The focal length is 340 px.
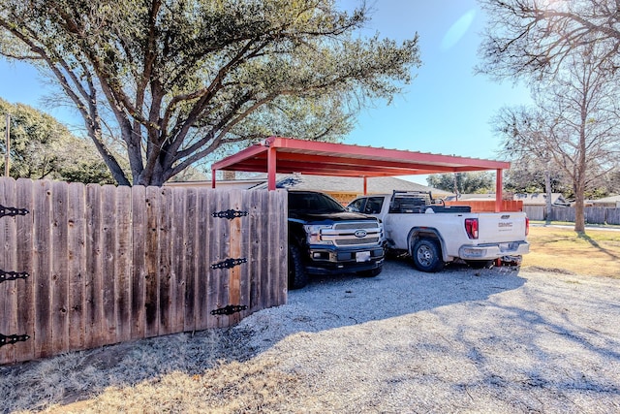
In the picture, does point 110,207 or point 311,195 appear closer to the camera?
point 110,207

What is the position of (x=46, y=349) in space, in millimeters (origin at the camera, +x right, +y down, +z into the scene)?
(-2636, 1422, 3439)

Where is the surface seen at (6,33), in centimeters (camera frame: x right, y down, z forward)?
(-828, -473, 939)

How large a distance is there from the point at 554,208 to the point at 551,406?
135ft

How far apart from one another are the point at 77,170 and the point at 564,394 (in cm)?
2766

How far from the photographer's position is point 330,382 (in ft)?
9.90

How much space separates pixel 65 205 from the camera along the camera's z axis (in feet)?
11.4

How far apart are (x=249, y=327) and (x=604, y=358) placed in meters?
3.81

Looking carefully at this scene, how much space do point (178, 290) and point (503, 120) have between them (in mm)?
20572

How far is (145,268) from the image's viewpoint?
3922 millimetres

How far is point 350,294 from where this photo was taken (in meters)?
5.89

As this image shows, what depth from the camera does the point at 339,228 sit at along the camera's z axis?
6.19 m

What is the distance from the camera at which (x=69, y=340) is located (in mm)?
3543

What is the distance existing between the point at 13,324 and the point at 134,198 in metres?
1.60

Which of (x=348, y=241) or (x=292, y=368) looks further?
(x=348, y=241)

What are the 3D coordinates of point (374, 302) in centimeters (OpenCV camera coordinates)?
(100, 149, 536)

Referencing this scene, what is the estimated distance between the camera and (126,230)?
3.80 m

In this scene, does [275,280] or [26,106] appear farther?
[26,106]

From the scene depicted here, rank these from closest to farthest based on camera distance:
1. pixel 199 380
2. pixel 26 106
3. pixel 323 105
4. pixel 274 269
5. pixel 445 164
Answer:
pixel 199 380 < pixel 274 269 < pixel 445 164 < pixel 323 105 < pixel 26 106

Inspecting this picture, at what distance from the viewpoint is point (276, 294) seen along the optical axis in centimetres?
495

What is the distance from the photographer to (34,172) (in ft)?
75.3

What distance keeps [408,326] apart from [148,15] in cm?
809

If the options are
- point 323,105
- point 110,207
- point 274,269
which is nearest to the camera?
point 110,207
